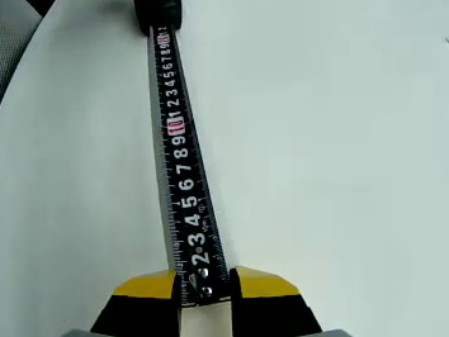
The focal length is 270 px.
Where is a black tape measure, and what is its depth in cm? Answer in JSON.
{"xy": [198, 261], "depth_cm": 12.0}
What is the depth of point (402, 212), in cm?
13.3
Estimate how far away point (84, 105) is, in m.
0.198
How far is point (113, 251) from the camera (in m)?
0.135
